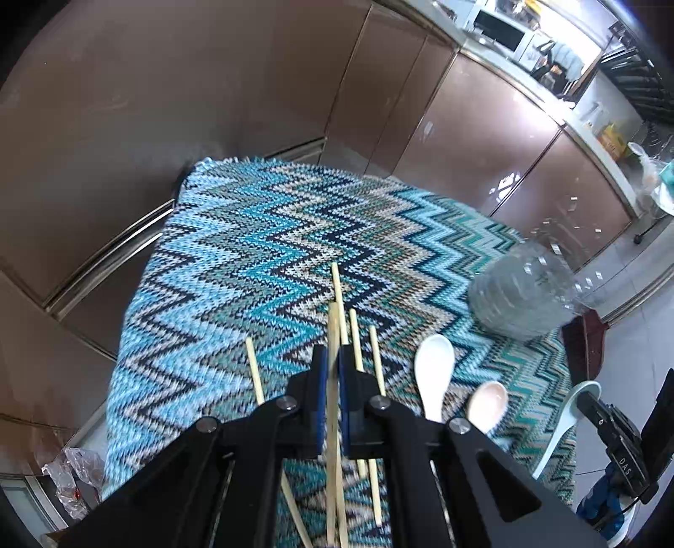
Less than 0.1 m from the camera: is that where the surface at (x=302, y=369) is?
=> No
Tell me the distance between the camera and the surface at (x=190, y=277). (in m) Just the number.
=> 0.209
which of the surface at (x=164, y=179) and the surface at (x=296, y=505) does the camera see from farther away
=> surface at (x=164, y=179)
